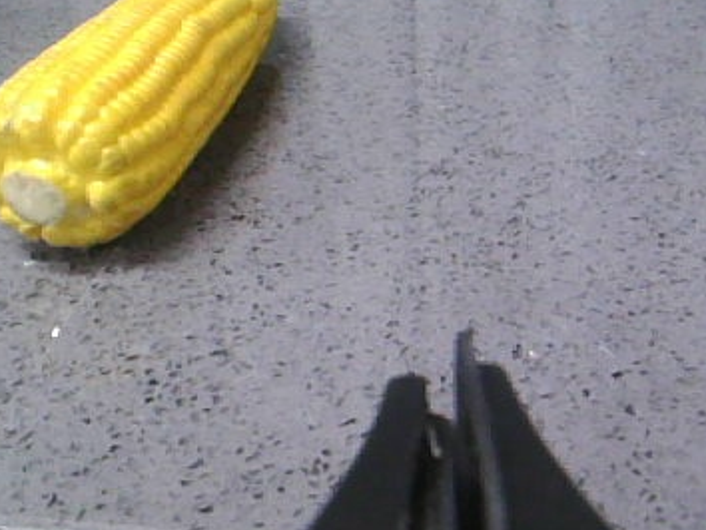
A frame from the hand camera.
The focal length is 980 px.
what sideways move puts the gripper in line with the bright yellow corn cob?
84 mm to the left.
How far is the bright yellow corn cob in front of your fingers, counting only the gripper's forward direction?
152 mm.
